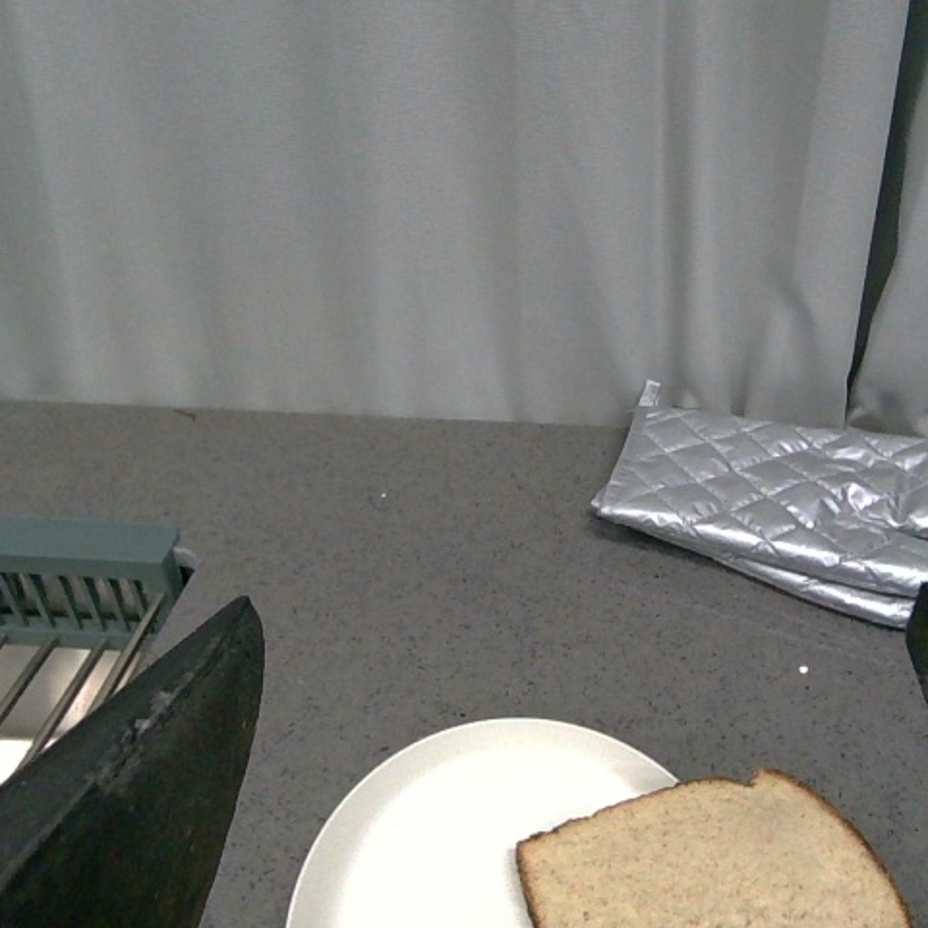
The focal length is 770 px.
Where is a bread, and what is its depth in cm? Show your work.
Location: (704, 851)
Edges: (517, 849), (869, 849)
Apparent size = 869 − 517 = 352 px
Physical size ≈ 14.5 cm
Distance from the camera = focal length × physical size / apparent size = 770 × 14.5 / 352 = 31.7 cm
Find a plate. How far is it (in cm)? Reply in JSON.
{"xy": [416, 849], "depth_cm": 34.4}
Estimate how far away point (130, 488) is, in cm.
57.0
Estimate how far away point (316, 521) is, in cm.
54.1
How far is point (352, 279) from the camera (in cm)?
60.0
